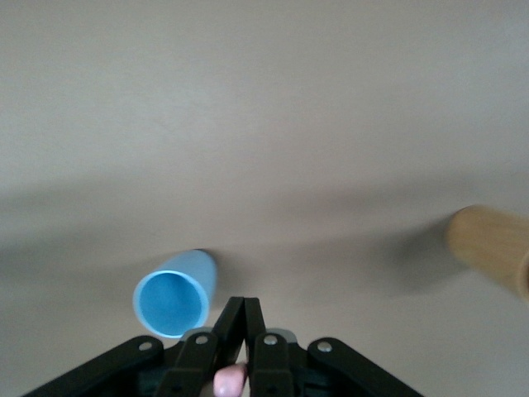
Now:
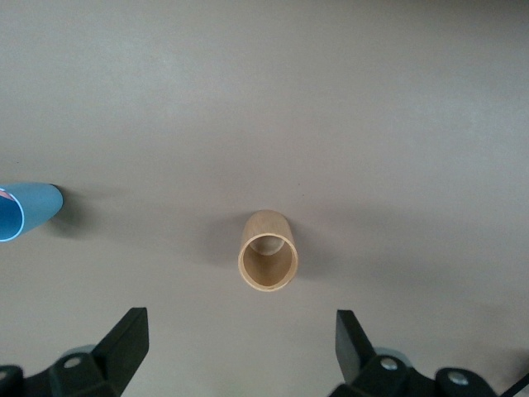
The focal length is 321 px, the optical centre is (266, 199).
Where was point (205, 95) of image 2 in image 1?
[363, 85]
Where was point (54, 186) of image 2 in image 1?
[200, 250]
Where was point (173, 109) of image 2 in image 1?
[326, 115]
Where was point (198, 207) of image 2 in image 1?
[382, 226]
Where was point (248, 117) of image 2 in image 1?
[423, 96]
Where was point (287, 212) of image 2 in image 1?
[497, 202]
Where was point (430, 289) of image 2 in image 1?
out of view
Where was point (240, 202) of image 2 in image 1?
[433, 205]
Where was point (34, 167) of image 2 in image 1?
[172, 234]
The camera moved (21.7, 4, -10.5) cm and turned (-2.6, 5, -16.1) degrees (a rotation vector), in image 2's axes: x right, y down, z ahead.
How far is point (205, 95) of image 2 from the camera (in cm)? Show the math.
Match in image 1: (363, 85)
Lens distortion: small
Without the rotation = (363, 85) rotated by (2.6, -5, 16.1) degrees = (364, 99)
Shift in x = 364 - 205 = 159 px
Pixels from centre = 364 - 266 = 98 px
Depth = (focal length · move right - pixels from centre · move ahead) / shift = (321 · 21.7 - 98 · (-10.5)) / 159 = (6965.7 - (-1029)) / 159 = 7994.7 / 159 = 50.3 cm
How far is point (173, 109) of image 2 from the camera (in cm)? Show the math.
Match in image 1: (326, 115)
Lens distortion: small
Without the rotation = (326, 115) rotated by (2.6, -5, 16.1) degrees = (321, 117)
Shift in x = 321 - 173 = 148 px
Pixels from centre = 321 - 266 = 55 px
Depth = (focal length · move right - pixels from centre · move ahead) / shift = (321 · 21.7 - 55 · (-10.5)) / 148 = (6965.7 - (-577.5)) / 148 = 7543.2 / 148 = 51.0 cm
